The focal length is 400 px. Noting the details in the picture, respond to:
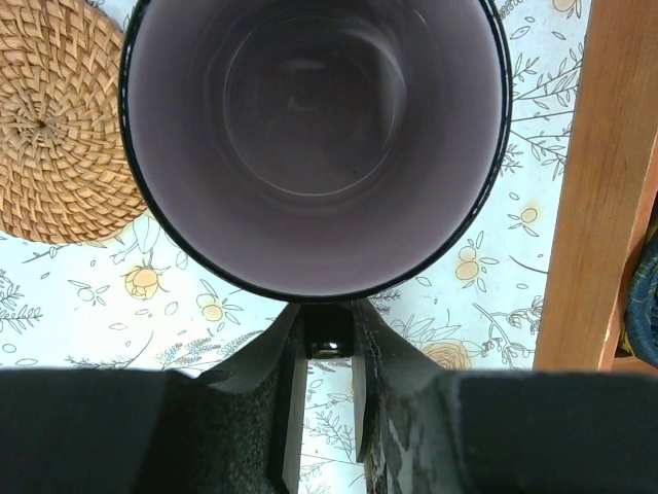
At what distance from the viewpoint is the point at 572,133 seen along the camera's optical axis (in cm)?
19.4

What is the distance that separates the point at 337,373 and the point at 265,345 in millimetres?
152

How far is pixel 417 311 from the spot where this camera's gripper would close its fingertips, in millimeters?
91

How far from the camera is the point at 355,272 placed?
0.112 meters

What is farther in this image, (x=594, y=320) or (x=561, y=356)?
(x=561, y=356)

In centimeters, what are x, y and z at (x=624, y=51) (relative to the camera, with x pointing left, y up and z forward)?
(-11.6, 8.0, 15.9)

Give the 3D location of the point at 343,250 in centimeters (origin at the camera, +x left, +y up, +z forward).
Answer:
(-0.3, 0.0, 11.9)

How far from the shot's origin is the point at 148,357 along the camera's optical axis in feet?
0.725

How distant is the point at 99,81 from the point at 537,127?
0.642ft

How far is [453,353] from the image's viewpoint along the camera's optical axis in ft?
0.782

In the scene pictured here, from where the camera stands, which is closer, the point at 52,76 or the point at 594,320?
the point at 52,76

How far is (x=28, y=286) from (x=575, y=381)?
0.786ft

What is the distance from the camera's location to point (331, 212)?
5.42 inches

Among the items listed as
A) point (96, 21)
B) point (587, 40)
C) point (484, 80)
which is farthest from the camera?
point (587, 40)

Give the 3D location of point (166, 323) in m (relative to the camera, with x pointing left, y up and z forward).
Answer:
(0.089, -0.038, 0.214)

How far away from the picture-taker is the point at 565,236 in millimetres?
206

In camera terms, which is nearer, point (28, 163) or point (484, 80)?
point (484, 80)

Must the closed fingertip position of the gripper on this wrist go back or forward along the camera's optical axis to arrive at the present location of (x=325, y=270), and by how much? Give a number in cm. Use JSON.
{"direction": "back", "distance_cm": 3.5}

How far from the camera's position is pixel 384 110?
0.494ft

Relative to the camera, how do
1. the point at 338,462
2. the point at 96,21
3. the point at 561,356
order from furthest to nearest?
the point at 338,462 > the point at 561,356 > the point at 96,21

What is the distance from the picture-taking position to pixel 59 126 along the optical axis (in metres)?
0.168

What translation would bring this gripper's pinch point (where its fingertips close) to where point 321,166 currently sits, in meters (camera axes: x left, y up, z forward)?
(0.004, 0.052, 0.008)

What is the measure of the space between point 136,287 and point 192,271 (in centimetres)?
3.1

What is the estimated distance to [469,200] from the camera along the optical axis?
103 millimetres

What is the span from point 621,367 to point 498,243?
0.082m

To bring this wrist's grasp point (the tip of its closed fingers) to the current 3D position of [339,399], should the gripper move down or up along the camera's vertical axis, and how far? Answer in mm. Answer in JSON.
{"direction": "down", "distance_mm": 71}

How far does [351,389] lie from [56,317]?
6.54 inches
